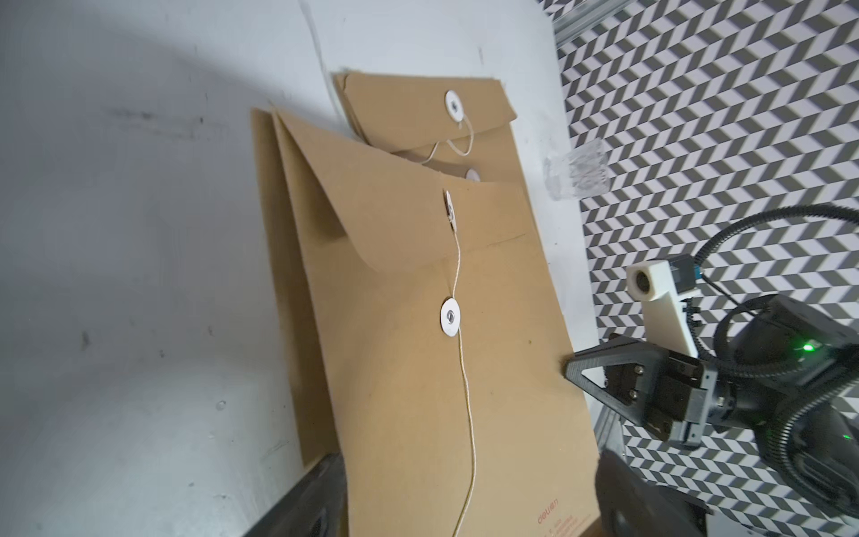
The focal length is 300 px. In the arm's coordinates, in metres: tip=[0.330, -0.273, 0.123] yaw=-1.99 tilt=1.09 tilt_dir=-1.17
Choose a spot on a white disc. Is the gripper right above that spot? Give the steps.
White disc: pixel (451, 306)
Where the gripper would land: (362, 437)
Gap right in the picture ≈ 0.061 m
Gap up in the picture ≈ 0.060 m
Picture right, in the arm's axes = (cos(yaw), sin(yaw)) = (cos(-1.99), sin(-1.99)) = (-0.407, -0.913)
Picture up, in the arm's axes = (-sin(yaw), cos(yaw)) = (0.913, -0.407)
Move = gap right × picture right + gap up × picture up = 0.061 × (-0.407, -0.913) + 0.060 × (0.913, -0.407) = (0.030, -0.080) m
New position = tip + move = (0.330, -0.273) + (0.030, -0.080) = (0.360, -0.353) m
Distance to move = √(0.030² + (-0.080)²) = 0.085 m
Lined up (within 0.02 m)? 0.085 ≥ 0.02, so no
